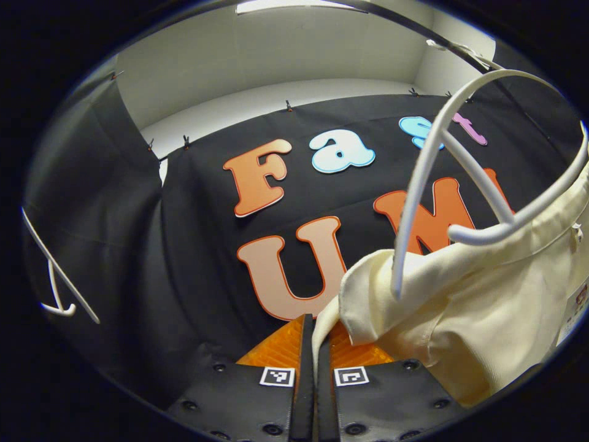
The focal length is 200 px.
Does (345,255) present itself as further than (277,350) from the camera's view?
Yes

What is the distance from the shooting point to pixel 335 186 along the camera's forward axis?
0.608m

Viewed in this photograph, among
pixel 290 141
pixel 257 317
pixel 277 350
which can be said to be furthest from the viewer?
pixel 290 141

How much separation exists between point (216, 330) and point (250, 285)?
216mm

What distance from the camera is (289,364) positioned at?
0.074m

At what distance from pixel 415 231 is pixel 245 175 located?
0.603 m

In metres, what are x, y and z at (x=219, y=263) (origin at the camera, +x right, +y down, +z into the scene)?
(-0.251, 0.158, 0.603)

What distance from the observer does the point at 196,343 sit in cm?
43.8

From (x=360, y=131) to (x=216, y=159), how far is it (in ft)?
1.998

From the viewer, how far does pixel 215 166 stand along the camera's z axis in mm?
748

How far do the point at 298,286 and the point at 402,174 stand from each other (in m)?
0.517

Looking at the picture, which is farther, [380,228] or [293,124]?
[293,124]

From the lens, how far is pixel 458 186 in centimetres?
45.6

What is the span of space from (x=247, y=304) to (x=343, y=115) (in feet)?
2.981

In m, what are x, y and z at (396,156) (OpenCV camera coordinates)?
(0.354, -0.262, 0.595)

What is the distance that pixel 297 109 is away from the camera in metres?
0.796

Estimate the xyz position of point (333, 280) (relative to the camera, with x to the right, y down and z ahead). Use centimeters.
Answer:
(10.0, 17.8, 48.8)

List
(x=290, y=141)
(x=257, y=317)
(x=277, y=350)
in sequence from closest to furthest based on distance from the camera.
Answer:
(x=277, y=350)
(x=257, y=317)
(x=290, y=141)

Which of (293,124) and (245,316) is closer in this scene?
(245,316)

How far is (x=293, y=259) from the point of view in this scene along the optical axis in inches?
21.49

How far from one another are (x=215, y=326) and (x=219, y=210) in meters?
0.446

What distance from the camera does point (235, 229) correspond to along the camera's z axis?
63.3cm

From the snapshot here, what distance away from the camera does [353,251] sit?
51.4cm
